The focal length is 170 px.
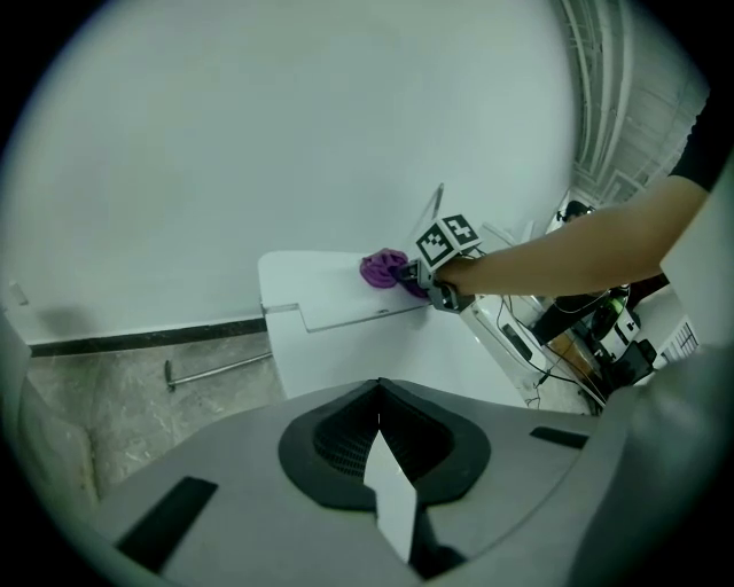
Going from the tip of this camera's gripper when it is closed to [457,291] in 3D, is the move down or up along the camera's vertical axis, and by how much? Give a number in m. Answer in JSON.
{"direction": "up", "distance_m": 0.057}

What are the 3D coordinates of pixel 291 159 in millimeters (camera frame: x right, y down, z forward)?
(-210, -354, 366)

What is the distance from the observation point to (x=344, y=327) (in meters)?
0.262

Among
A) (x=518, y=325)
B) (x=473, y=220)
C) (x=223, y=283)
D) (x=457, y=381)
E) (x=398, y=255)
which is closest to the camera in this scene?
(x=457, y=381)

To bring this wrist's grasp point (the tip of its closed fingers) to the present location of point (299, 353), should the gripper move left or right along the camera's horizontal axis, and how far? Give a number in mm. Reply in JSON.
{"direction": "left", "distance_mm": 99}

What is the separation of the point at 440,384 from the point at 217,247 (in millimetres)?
653

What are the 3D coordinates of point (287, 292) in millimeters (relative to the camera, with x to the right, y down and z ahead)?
(-135, -1, 261)

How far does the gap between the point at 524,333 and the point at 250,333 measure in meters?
1.304

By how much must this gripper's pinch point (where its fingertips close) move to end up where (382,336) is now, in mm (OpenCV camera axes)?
(10, 17, 169)

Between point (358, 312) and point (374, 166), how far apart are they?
1.598ft

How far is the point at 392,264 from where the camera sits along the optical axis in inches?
14.73

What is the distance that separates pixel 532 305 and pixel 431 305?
4.927 feet

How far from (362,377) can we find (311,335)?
0.297 ft

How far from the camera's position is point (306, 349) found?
212mm

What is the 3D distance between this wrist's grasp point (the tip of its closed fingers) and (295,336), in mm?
154

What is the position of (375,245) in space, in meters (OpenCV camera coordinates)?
(0.018, -0.208, 0.737)

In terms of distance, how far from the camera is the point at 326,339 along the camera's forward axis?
23.4 cm

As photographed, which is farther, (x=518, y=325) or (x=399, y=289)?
(x=518, y=325)

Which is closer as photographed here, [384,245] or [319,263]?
[319,263]

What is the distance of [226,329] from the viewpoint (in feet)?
1.910

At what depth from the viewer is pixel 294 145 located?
34.1 cm

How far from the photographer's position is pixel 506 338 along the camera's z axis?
0.579m

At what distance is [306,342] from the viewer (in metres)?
0.219

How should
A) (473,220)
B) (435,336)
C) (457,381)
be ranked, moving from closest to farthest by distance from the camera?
(457,381)
(435,336)
(473,220)

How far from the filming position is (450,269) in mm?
284

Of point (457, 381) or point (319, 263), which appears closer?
point (457, 381)

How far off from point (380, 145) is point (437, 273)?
1.513ft
